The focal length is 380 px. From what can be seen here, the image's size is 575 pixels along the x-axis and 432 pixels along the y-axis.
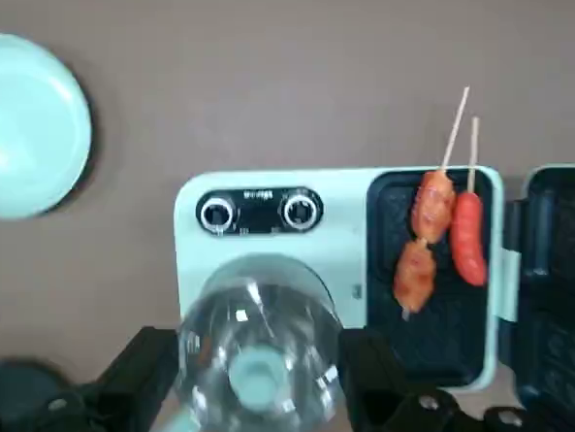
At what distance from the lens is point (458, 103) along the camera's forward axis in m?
0.436

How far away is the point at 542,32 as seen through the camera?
42.7 cm

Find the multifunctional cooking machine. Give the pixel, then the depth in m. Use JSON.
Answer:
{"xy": [272, 251], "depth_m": 0.404}

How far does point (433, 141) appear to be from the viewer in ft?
1.446

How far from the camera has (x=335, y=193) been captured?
0.397 meters

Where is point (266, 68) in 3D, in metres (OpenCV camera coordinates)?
(-0.024, -0.169, 0.427)

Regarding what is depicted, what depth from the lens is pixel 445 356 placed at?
0.422 metres

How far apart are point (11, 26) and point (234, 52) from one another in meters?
0.251

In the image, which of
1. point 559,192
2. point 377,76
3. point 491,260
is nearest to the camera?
point 559,192

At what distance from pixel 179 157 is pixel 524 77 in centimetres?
41.1

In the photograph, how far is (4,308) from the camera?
45.8 centimetres

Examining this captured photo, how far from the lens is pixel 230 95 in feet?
1.414

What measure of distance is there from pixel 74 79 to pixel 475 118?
462mm

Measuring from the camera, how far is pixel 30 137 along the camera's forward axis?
428 millimetres

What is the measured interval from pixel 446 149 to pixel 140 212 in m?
0.371

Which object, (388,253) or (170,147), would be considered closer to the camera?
(388,253)

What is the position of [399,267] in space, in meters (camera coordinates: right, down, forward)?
(0.118, 0.054, 0.395)

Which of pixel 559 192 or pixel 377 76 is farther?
pixel 377 76
